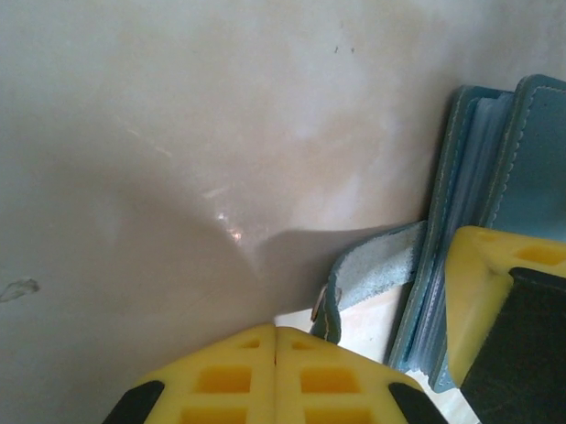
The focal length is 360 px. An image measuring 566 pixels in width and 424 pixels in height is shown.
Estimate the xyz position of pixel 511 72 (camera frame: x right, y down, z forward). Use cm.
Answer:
(7.5, -4.5, 11.8)

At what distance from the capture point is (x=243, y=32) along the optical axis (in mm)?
62

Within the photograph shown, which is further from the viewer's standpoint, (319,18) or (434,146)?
(434,146)

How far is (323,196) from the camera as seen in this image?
87 mm

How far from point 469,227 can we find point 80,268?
0.317ft

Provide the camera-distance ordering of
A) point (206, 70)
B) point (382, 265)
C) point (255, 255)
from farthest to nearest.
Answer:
point (382, 265)
point (255, 255)
point (206, 70)

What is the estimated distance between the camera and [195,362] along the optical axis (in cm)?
7.1

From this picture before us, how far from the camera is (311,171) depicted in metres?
0.082

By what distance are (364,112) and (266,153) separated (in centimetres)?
2.8

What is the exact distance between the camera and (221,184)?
6.9 centimetres

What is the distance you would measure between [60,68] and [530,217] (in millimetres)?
124

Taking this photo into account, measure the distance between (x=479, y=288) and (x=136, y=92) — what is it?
78 millimetres

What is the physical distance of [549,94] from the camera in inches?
3.73

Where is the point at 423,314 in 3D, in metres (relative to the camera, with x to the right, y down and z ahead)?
(0.047, 0.034, 0.121)

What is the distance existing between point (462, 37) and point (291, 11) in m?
0.057

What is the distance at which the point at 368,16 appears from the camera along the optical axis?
0.252 feet

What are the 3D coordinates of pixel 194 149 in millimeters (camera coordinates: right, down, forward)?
(-16, -11, 64)

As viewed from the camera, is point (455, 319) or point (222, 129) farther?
point (455, 319)

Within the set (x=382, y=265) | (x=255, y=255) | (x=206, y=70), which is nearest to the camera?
(x=206, y=70)

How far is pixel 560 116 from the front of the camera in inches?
3.90

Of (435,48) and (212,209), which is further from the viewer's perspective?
(435,48)

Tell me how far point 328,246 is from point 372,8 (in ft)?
0.182

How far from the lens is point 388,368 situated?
7.0 centimetres
